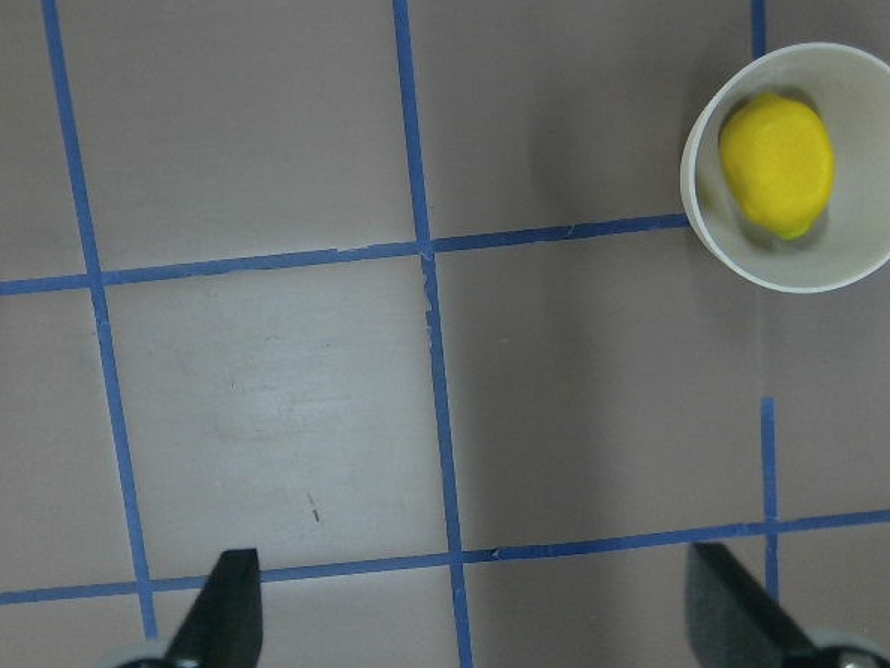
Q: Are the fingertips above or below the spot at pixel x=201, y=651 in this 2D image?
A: In the 2D image, the fingertips are above the spot at pixel x=201, y=651.
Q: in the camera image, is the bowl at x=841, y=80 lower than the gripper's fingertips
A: No.
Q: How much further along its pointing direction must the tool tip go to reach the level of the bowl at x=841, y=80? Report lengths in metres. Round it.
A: Close to 0.30 m.
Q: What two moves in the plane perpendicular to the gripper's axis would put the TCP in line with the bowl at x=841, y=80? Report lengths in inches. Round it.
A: Go 10 in right and 7 in up.
